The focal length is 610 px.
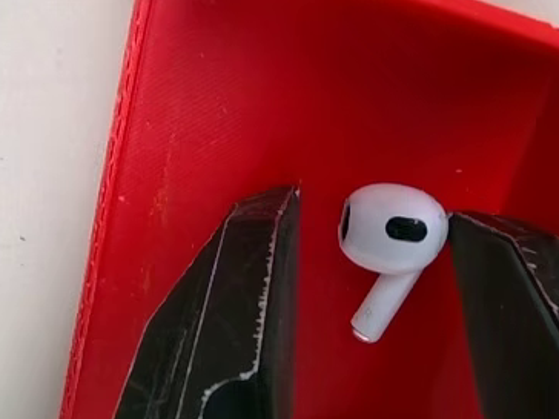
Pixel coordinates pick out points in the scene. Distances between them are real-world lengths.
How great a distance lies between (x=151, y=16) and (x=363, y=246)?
1.98 inches

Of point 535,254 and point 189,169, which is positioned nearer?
point 535,254

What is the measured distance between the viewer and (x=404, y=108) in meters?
0.105

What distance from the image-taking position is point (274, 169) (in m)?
0.107

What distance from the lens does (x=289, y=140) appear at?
10.5cm

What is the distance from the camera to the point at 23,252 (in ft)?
0.363

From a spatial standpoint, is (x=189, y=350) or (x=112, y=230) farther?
(x=112, y=230)

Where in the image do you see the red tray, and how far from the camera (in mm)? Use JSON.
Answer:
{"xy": [234, 100], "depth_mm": 102}

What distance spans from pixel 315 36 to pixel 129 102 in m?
0.032

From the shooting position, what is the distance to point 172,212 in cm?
10.8

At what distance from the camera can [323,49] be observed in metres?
0.100

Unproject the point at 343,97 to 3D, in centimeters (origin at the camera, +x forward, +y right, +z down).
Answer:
(10.3, 1.1, -1.9)

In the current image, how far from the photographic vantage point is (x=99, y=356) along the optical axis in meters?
0.117

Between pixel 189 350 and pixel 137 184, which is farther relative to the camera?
pixel 137 184

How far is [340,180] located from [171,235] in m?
0.031

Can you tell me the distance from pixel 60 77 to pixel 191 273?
1.87 inches

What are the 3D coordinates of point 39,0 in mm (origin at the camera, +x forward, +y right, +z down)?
(98, -38, -33)

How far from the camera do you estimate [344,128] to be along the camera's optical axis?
0.105 meters
